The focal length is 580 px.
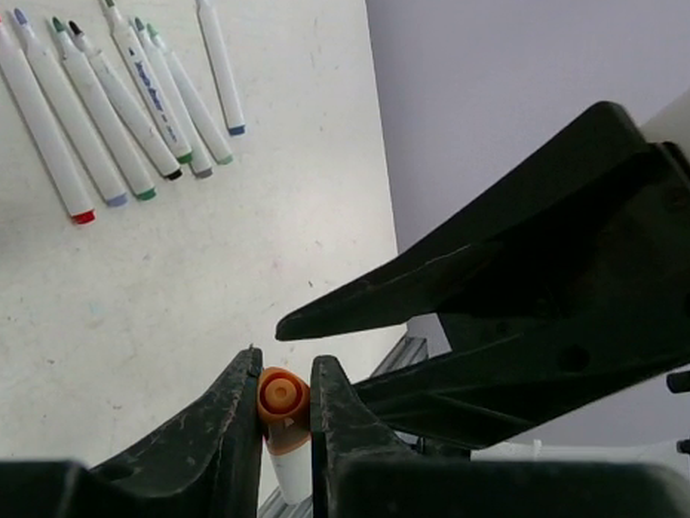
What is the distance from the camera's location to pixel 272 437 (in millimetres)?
135

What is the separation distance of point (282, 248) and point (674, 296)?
16.04 inches

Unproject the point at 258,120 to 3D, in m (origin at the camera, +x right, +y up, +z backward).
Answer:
(-0.075, 0.119, -0.511)

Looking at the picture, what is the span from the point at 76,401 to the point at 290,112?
1.142ft

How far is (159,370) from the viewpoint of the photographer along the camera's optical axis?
0.377 m

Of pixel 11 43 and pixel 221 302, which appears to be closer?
pixel 11 43

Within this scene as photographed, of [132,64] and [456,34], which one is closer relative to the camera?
[132,64]

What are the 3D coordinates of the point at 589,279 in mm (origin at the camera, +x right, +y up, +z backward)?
(76, -7, -186)

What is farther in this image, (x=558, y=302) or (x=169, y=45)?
(x=169, y=45)

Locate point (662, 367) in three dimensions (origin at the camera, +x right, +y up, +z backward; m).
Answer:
(0.083, -0.029, -0.155)

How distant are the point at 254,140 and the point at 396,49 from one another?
15.18 inches

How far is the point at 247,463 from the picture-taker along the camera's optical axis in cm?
10.3

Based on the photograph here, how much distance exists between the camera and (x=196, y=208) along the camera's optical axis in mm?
423

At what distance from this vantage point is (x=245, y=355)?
13.7 centimetres

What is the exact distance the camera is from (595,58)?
2.414ft

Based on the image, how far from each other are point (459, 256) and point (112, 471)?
133 millimetres

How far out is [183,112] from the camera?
0.398m

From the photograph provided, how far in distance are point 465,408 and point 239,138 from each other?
0.358 meters

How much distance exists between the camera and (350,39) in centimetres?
71.2

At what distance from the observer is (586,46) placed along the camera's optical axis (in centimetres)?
73.5

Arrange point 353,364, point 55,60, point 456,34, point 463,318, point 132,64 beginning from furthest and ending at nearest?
point 456,34
point 353,364
point 132,64
point 55,60
point 463,318

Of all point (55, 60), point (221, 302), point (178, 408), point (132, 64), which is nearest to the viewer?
point (55, 60)

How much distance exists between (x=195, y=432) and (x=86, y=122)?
11.07 inches
